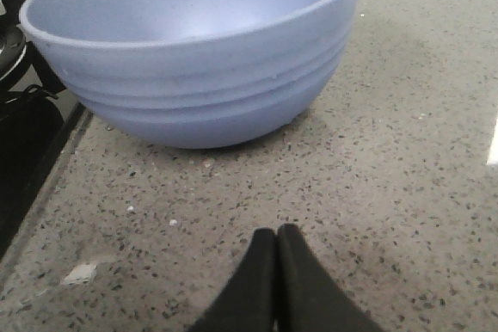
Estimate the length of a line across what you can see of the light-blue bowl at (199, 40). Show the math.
True size ≈ 11.9 cm
Edges: (36, 47), (343, 47)
Apparent size = 343 - 36 = 307 px
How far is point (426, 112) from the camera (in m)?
0.217
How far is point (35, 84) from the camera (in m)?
0.279
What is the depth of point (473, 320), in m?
0.129
